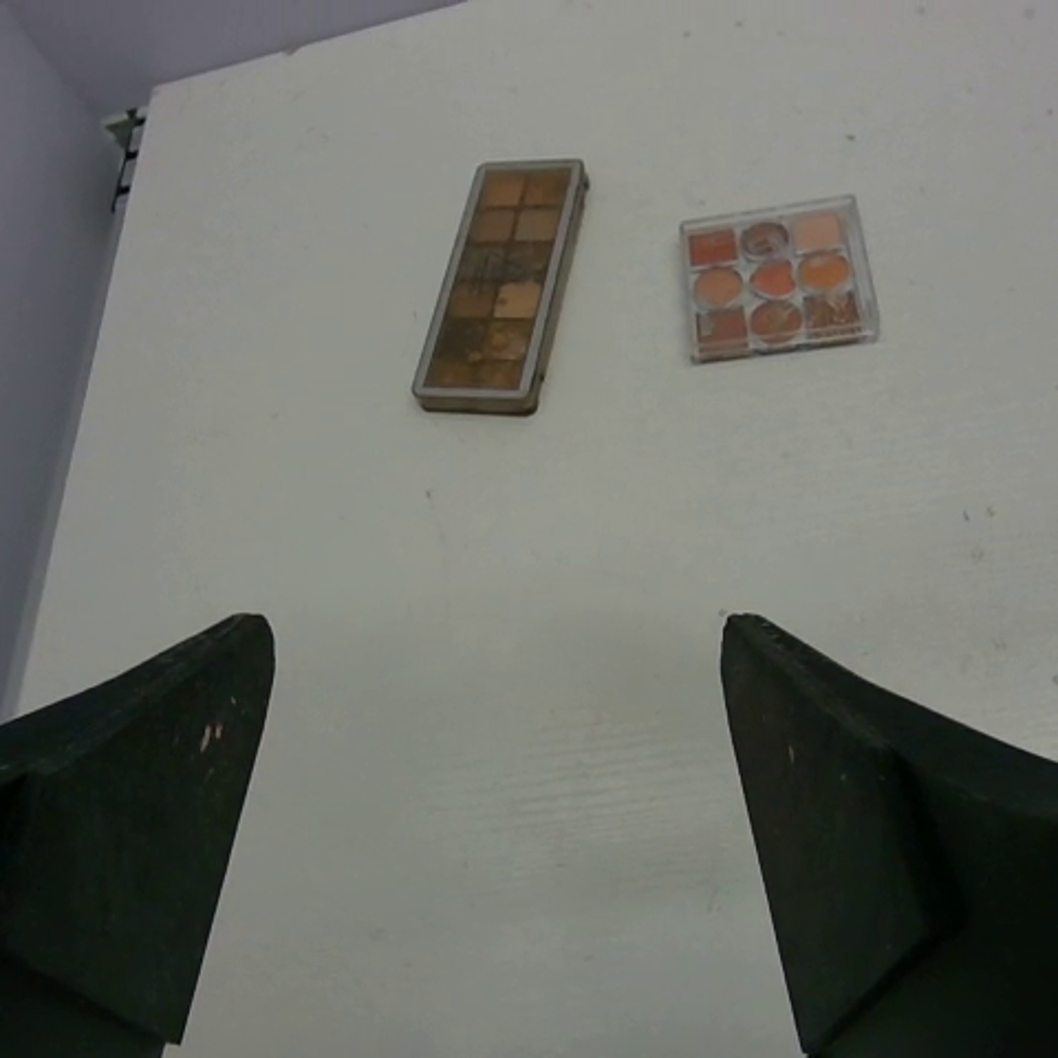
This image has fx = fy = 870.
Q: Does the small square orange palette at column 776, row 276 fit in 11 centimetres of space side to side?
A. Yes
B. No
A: A. Yes
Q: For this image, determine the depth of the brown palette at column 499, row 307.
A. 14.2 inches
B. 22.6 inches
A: A. 14.2 inches
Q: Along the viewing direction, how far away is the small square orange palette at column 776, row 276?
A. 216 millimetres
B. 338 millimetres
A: B. 338 millimetres
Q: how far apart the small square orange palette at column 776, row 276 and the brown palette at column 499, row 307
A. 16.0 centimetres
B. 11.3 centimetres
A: B. 11.3 centimetres
